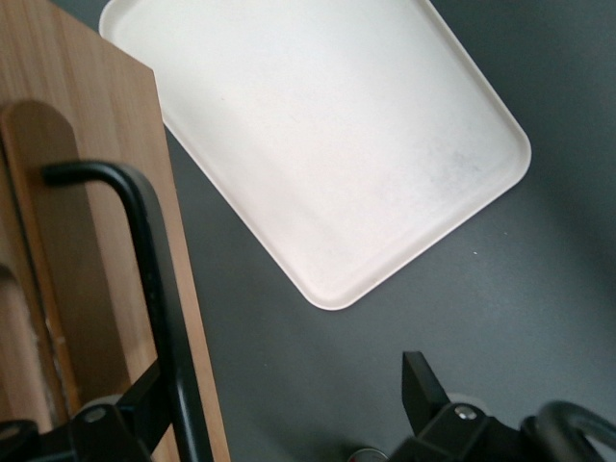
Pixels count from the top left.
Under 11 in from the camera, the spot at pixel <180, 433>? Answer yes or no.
yes
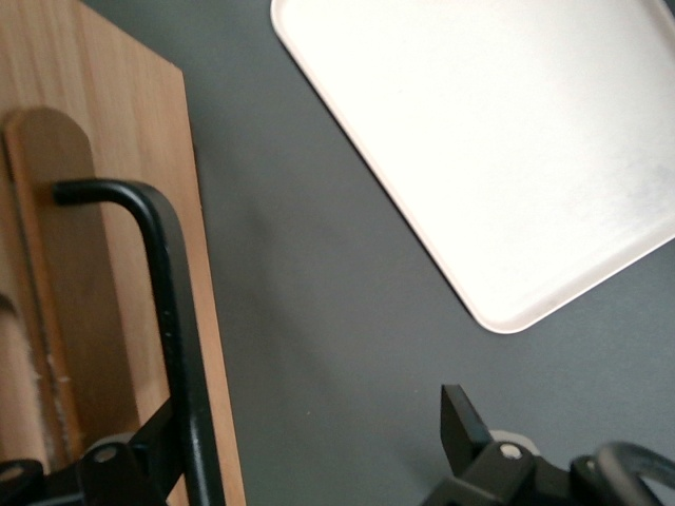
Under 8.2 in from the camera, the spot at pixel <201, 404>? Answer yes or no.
yes
